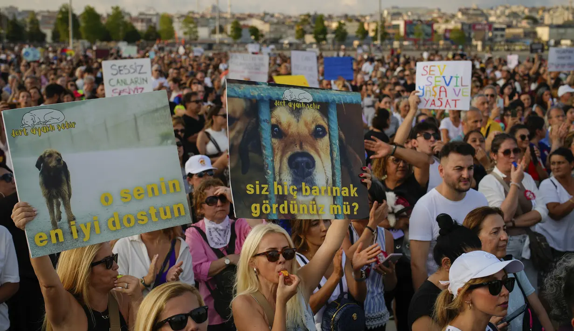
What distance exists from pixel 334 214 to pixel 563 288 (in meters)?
1.16

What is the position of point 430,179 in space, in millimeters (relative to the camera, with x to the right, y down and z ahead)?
(1285, 128, 5703)

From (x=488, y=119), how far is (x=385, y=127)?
2.04 m

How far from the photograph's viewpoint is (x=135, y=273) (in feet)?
13.0

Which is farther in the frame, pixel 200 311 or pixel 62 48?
pixel 62 48

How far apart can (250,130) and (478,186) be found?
117 inches

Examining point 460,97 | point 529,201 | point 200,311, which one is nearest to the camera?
point 200,311

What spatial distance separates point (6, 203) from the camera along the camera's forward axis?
14.0ft

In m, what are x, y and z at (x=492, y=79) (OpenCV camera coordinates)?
(5.99, -2.50, 18.55)

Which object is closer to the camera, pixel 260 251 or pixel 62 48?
pixel 260 251

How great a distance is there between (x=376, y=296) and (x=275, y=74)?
18043 mm

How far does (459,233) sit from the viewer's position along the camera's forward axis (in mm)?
3736

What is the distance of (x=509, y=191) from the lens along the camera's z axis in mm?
5070

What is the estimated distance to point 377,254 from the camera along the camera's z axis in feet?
12.8

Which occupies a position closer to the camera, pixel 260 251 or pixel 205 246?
pixel 260 251

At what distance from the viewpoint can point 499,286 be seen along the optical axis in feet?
10.1

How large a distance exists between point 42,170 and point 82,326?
2.61 feet

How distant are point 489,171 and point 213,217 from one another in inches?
119

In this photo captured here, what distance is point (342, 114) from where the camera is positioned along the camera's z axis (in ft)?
11.3

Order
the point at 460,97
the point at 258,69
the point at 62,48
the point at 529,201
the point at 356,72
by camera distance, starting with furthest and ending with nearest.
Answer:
the point at 62,48 > the point at 356,72 > the point at 258,69 > the point at 460,97 > the point at 529,201

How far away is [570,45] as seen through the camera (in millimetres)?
63094

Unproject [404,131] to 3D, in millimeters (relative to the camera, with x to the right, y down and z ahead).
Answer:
(1029, -301, 5586)

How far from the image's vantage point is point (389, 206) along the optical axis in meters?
5.07
